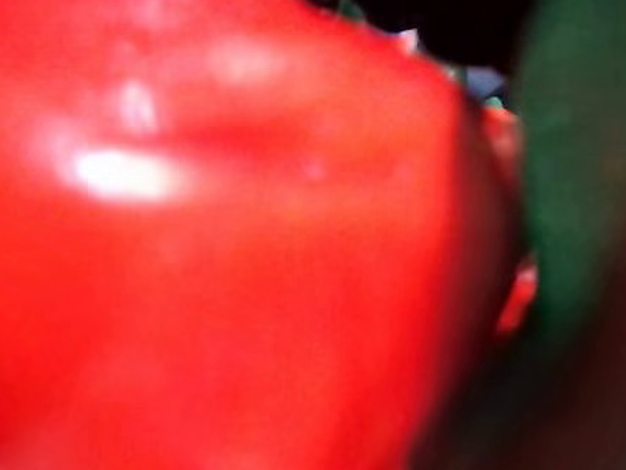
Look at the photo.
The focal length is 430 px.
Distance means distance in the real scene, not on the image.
The distance from the point at (247, 239) to the point at (284, 13) is 21 millimetres.
distance from the point at (562, 252) to the point at (129, 90) is roughly 40 millimetres
The Euclidean distance from the point at (19, 274) to the point at (295, 462) measures 35 millimetres.
From where the picture was taken, the point at (562, 252) is about 40 millimetres away.
From where the picture was taken, the point at (528, 146) is about 40 millimetres away.
From the lens, the point at (284, 13) is about 38 millimetres away.
